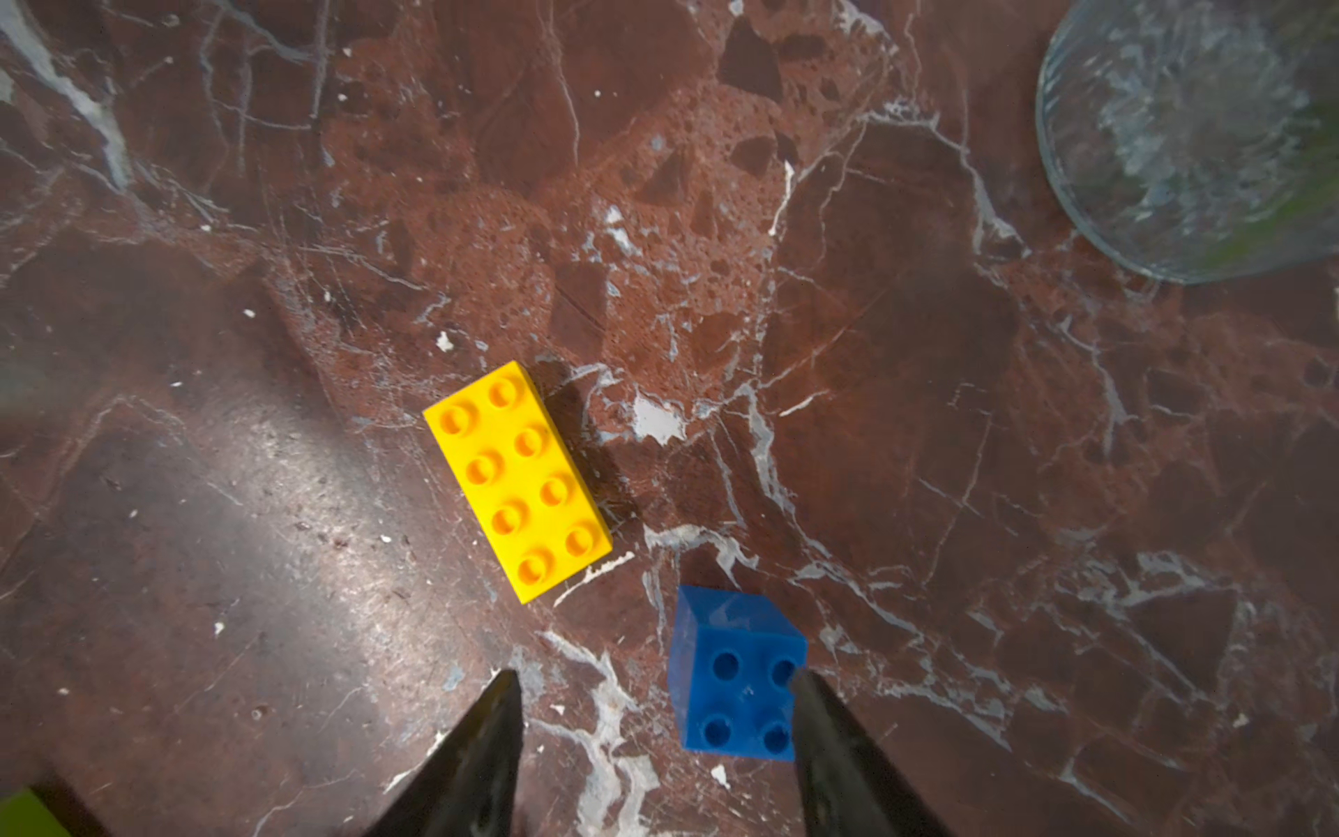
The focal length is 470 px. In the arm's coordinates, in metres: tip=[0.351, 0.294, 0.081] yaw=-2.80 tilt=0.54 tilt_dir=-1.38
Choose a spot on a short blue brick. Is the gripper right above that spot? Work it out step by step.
Short blue brick: pixel (736, 649)
Spot straight below the gripper: (639, 591)
Error right in the image ~ 0.024 m
Error up in the image ~ -0.004 m
Image right, in the arm's axes = (cos(yaw), sin(yaw)) = (cos(-2.80), sin(-2.80)) = (-0.942, -0.335)
Image up, in the arm's axes = (-sin(yaw), cos(yaw)) = (0.335, -0.942)
Move = error right * image right + error up * image up = 0.024 * (-0.942, -0.335) + (-0.004) * (0.335, -0.942) = (-0.024, -0.004) m
Goal = tip + move = (0.351, 0.294) + (-0.024, -0.004) = (0.327, 0.290) m
Length of the move = sqrt((-0.024)**2 + (-0.004)**2) = 0.024 m
Lined up (within 0.02 m)? 0.024 >= 0.02, so no
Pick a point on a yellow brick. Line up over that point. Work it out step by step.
Yellow brick: pixel (495, 431)
Spot straight below the gripper: (639, 591)
Error right in the image ~ -0.046 m
Error up in the image ~ 0.052 m
Image right, in the arm's axes = (cos(yaw), sin(yaw)) = (cos(-2.80), sin(-2.80)) = (-0.942, -0.335)
Image up, in the arm's axes = (-sin(yaw), cos(yaw)) = (0.335, -0.942)
Move = error right * image right + error up * image up = -0.046 * (-0.942, -0.335) + 0.052 * (0.335, -0.942) = (0.061, -0.034) m
Goal = tip + move = (0.351, 0.294) + (0.061, -0.034) = (0.412, 0.260) m
Length of the move = sqrt(0.061**2 + (-0.034)**2) = 0.070 m
Lined up before moving (within 0.02 m)? 0.070 >= 0.02, so no
